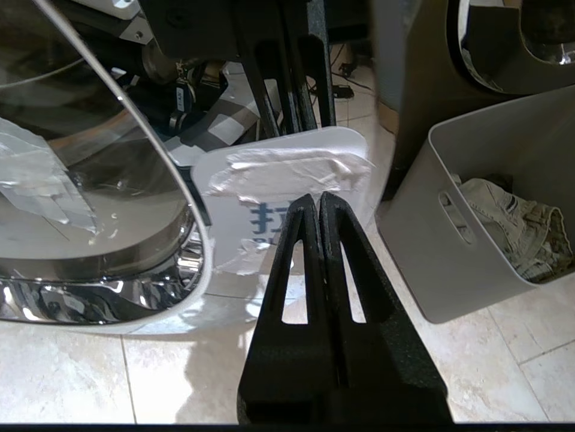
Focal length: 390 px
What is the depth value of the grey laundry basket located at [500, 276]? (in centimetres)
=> It's 52.1 cm away.
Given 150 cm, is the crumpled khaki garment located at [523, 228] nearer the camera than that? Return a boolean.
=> True
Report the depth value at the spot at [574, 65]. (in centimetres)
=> Looks like 61.8 cm.
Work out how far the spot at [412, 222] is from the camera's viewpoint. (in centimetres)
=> The depth is 67.6 cm.
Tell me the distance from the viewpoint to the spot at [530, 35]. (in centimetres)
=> 52.8 cm from the camera.
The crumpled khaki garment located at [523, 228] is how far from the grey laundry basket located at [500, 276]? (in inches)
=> Close to 14.3 in.
